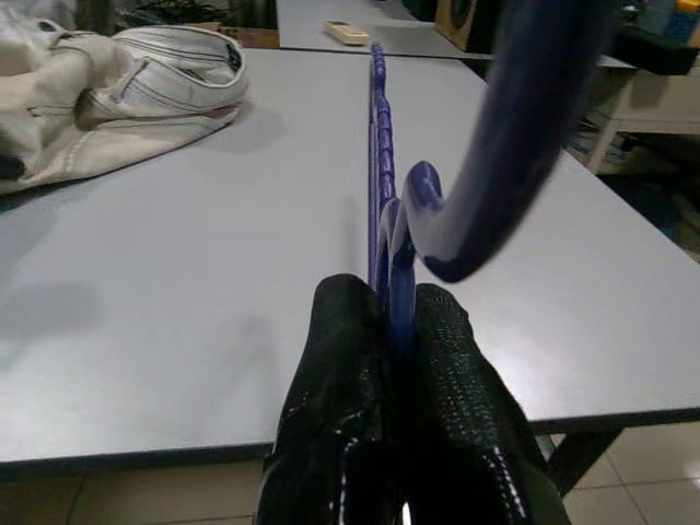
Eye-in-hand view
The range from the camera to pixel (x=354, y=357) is 64 mm.
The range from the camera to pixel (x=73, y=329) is 241 mm.
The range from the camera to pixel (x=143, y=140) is 400 mm.
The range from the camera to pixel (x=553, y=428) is 235 mm.
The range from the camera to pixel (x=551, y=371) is 254 mm.
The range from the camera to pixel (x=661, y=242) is 378 mm.
